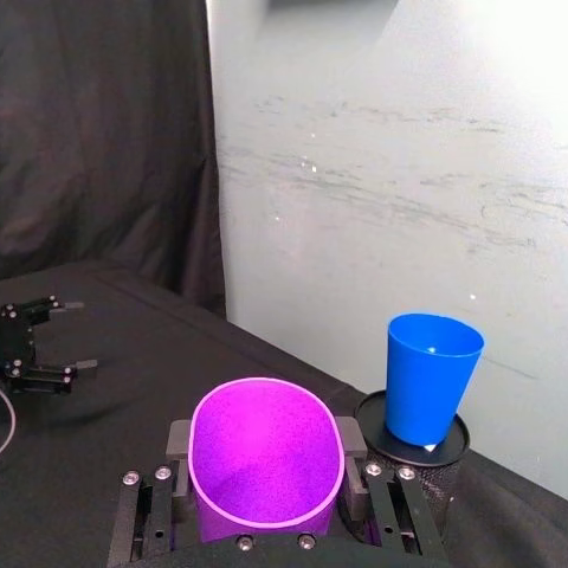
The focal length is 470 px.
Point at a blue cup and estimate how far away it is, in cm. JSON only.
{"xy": [424, 363], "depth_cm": 30.1}
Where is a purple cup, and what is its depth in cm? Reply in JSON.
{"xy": [266, 452], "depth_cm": 17.1}
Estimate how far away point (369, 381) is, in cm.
88.1
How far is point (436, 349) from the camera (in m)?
0.355
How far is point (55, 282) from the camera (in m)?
0.819
